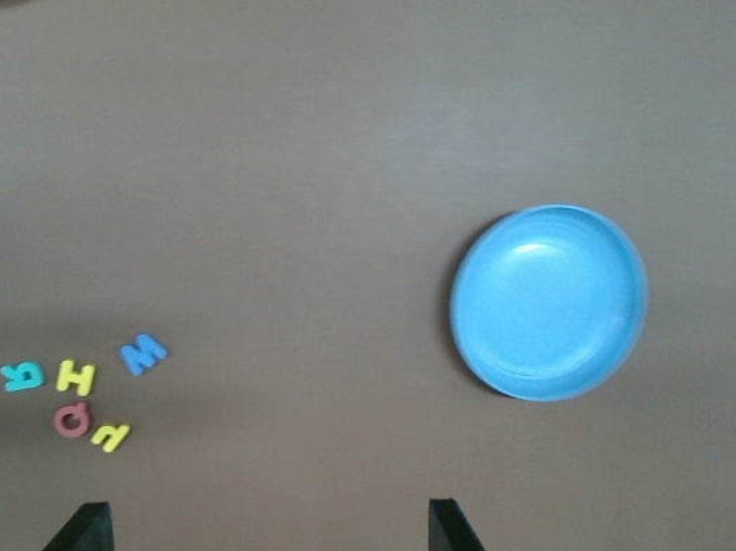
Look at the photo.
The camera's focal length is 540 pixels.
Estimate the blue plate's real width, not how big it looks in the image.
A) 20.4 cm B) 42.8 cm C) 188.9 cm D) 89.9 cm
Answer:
A
